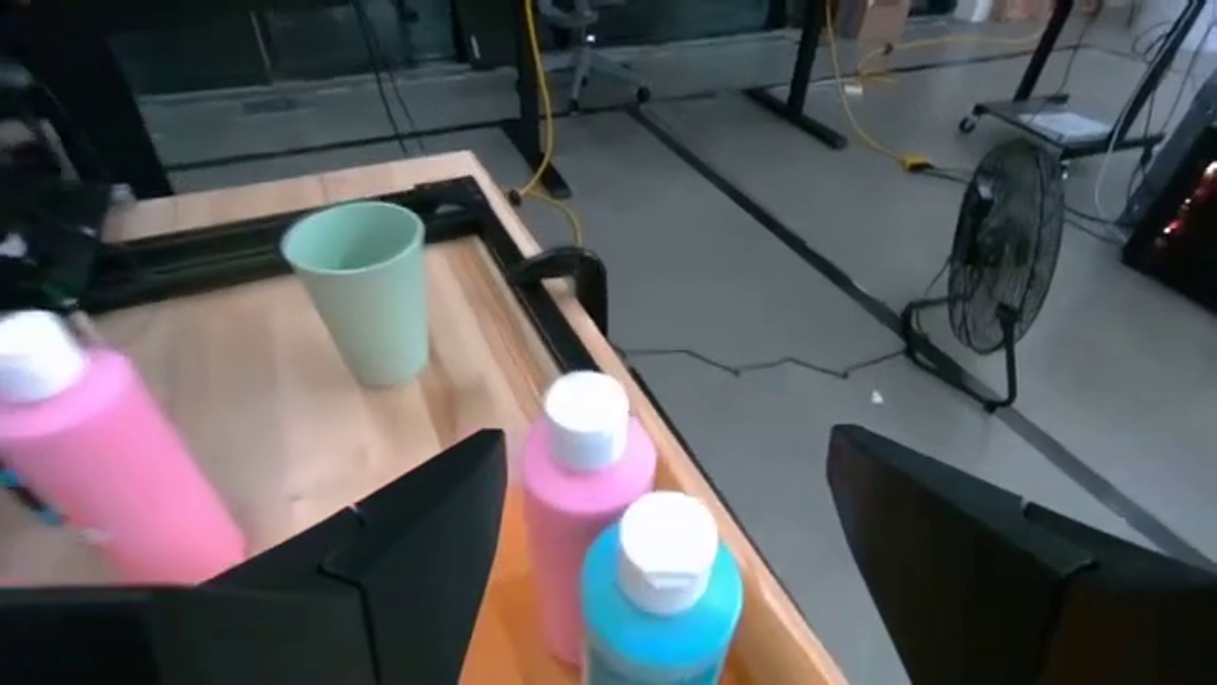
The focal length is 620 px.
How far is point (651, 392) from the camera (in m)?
1.627
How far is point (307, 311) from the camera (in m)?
0.486
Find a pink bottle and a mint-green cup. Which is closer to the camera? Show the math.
Pink bottle: pixel (96, 453), depth: about 23.4 cm
Mint-green cup: pixel (352, 246), depth: about 41.1 cm
Depths: 23.4 < 41.1
Closer to the camera: pink bottle
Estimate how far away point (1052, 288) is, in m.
2.065
